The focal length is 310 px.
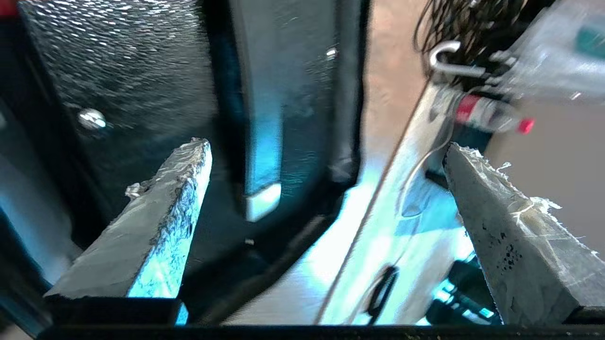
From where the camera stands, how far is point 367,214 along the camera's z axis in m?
0.69

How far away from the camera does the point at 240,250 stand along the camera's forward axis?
1.344 feet

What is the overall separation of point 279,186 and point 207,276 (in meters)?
0.15

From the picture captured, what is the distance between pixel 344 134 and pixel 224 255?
0.820 ft

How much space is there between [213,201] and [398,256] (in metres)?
0.79

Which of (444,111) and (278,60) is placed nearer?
(278,60)

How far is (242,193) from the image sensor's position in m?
0.36

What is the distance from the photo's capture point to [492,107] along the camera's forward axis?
65.8 centimetres

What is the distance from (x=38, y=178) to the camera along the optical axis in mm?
213

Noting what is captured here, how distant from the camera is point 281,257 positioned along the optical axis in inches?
18.02

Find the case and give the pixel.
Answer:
[142, 70]

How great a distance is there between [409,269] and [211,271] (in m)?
0.93

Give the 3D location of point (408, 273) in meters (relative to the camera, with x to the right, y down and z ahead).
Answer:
(0.400, 0.387, 1.130)

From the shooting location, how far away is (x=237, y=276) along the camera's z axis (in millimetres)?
405

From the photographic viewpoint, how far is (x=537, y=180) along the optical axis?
689 millimetres

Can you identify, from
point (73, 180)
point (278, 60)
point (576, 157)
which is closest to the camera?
point (73, 180)

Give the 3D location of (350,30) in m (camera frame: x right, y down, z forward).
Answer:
(0.061, -0.179, 0.383)

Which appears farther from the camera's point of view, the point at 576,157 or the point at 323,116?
the point at 576,157
